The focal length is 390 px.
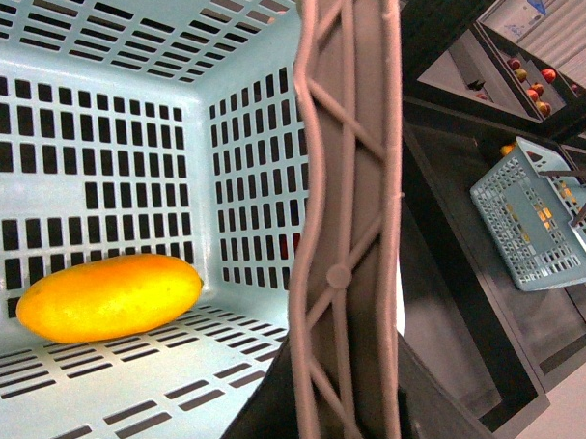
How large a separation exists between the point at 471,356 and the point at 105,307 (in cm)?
73.8

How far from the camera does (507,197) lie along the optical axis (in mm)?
1119

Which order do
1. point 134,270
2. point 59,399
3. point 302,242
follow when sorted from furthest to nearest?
point 134,270 → point 59,399 → point 302,242

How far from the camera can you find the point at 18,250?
0.26 metres

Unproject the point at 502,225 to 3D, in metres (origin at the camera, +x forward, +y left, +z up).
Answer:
(1.129, -0.623, -0.017)

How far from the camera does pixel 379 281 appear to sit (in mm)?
65

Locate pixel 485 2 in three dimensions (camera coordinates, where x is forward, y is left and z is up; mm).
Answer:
(808, -408, 461)

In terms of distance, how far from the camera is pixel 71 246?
0.28 m

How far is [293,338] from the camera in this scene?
6.4cm

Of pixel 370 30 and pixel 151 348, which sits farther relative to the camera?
pixel 151 348

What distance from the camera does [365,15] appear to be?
0.07 metres

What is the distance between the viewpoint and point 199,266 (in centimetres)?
34.1

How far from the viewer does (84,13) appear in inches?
9.47

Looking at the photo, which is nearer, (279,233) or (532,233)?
(279,233)

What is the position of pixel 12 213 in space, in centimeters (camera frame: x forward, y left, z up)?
(26.4, 19.2, 0.4)

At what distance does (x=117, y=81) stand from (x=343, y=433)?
0.33 metres

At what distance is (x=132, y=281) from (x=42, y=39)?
17.6 cm

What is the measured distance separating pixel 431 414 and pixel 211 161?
0.32m

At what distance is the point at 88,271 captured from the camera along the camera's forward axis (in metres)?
0.26

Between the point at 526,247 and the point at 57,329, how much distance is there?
1.15m

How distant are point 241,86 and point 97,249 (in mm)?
171

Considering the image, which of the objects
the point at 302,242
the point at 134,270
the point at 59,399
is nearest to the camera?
the point at 302,242

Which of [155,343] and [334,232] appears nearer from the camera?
[334,232]
